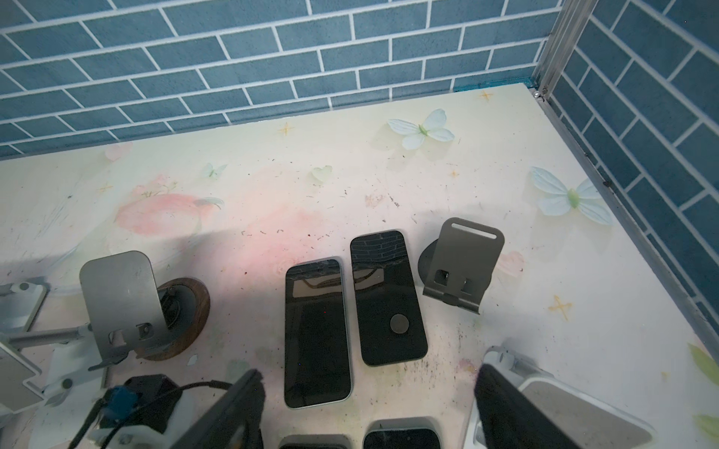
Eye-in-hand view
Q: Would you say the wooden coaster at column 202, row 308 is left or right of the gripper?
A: The answer is left.
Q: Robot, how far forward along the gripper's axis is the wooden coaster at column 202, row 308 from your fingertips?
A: I'd say 18cm.
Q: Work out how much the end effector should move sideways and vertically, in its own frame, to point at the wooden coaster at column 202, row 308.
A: It's 20cm left and 13cm down.
